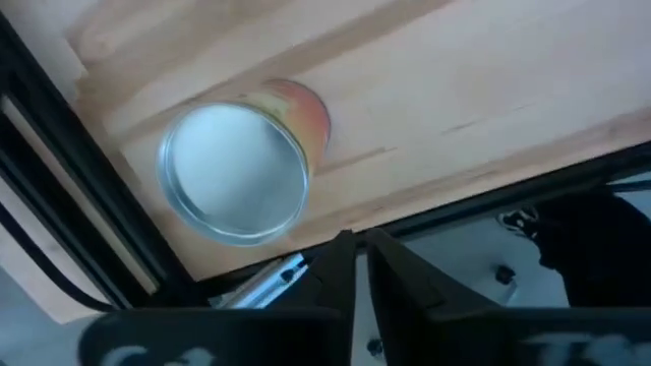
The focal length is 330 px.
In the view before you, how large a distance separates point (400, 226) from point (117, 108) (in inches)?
9.19

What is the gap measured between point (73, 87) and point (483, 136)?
0.977 feet

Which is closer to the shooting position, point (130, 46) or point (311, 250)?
point (130, 46)

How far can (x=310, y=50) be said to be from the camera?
0.697 feet

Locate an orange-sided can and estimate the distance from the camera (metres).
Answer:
(236,174), 0.148 metres

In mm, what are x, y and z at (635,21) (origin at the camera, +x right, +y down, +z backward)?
(174, -94, -186)

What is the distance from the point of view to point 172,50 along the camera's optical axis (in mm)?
222

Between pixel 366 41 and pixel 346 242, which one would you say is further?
pixel 366 41

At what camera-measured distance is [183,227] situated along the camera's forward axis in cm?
28.6

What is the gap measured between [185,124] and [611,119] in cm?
25.3

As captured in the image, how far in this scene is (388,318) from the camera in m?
0.080

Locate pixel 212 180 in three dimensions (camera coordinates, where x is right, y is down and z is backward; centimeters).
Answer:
(-5.3, -0.3, -15.1)

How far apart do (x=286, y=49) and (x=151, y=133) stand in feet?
0.409

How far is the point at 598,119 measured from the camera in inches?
8.27

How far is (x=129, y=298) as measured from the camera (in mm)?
305

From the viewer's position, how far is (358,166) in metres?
0.243

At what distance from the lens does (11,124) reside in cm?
24.8

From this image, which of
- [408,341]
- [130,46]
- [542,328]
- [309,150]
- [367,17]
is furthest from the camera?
[130,46]
